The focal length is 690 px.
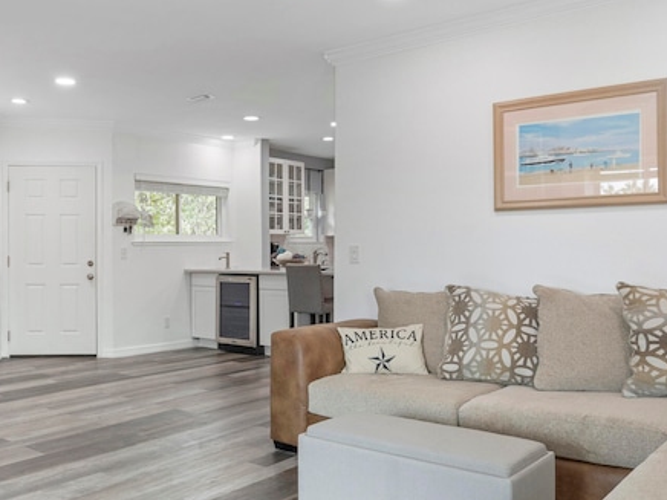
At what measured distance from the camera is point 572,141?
375 cm

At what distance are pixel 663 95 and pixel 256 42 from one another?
2270 millimetres

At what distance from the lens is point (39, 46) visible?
165 inches

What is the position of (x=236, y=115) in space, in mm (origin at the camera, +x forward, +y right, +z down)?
(6611, -968, -1307)

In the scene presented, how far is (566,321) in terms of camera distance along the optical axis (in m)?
3.40

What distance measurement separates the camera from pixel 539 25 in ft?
12.6

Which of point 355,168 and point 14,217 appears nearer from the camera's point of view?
point 355,168

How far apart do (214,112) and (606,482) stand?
4.73 metres

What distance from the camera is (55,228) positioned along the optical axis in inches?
261

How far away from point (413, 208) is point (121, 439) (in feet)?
7.16

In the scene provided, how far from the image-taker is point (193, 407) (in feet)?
15.4

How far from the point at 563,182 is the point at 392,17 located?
1.30m

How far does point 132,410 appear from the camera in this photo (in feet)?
14.9

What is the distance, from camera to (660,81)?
11.6ft

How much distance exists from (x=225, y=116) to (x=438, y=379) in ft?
13.1

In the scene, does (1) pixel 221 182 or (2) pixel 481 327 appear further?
(1) pixel 221 182

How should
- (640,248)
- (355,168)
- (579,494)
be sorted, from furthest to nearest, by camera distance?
(355,168) > (640,248) > (579,494)

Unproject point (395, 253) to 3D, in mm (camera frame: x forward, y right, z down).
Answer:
(4338, 357, 16)

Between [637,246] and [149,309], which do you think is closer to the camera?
[637,246]

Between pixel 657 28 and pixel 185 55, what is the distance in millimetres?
2740

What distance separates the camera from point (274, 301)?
6.96 m

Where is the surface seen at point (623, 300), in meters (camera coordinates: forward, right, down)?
(3.36, 1.31, 0.23)

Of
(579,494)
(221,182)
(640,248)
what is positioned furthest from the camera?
(221,182)
